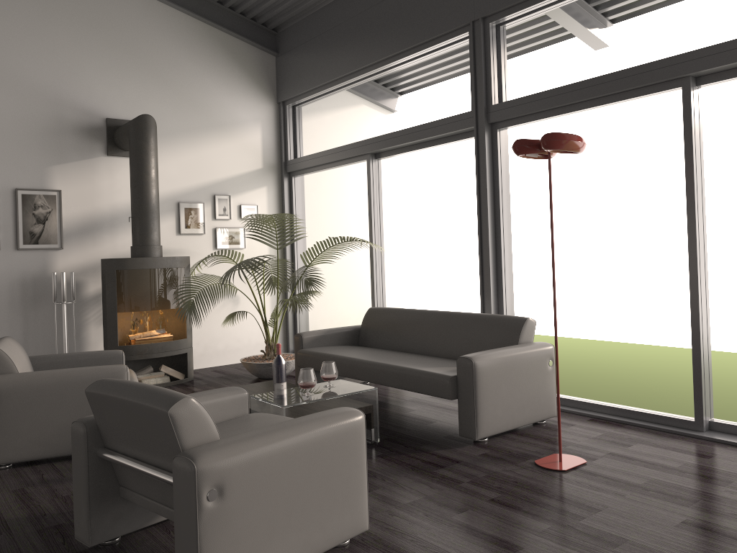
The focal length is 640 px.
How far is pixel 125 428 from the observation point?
2442mm

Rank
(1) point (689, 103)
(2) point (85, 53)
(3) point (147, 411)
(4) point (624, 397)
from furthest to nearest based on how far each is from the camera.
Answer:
(2) point (85, 53)
(4) point (624, 397)
(1) point (689, 103)
(3) point (147, 411)

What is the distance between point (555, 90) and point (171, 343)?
13.5 ft

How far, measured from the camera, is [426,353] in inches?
198

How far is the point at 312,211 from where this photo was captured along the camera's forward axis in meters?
8.02

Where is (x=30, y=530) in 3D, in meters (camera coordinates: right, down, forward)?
(-1.51, 1.25, 2.86)

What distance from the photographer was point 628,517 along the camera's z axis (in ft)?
9.10

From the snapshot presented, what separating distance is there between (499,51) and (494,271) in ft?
5.93

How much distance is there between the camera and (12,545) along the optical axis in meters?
2.70

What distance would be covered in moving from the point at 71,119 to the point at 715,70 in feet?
18.4

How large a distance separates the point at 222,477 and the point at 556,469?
6.54ft

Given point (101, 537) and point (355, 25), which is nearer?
point (101, 537)

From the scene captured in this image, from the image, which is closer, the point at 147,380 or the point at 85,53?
the point at 147,380

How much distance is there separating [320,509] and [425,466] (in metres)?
1.21

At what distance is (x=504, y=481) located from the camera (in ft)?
10.7

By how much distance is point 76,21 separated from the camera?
636cm

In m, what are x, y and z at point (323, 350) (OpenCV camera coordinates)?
(-0.37, 0.80, 5.21)

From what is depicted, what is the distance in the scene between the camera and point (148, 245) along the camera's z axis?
6082mm

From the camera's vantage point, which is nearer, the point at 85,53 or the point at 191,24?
the point at 85,53

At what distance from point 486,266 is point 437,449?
71.8 inches

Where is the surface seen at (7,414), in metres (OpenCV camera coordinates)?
(-2.11, 0.95, 3.72)

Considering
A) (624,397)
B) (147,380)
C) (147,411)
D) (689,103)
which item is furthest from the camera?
(147,380)

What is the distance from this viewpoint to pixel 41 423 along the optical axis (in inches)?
149
